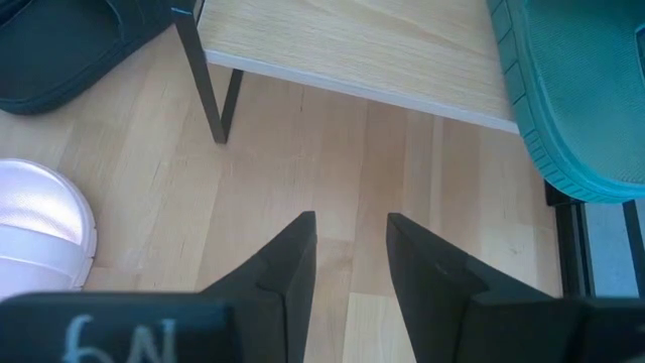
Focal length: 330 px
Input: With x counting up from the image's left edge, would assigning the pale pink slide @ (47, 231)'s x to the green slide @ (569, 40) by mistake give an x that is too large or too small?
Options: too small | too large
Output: too small
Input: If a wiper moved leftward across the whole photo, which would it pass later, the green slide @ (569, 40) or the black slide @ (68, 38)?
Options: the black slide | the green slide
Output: the black slide
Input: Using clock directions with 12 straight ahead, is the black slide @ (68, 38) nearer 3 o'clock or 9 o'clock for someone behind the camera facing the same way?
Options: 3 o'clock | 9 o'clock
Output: 9 o'clock
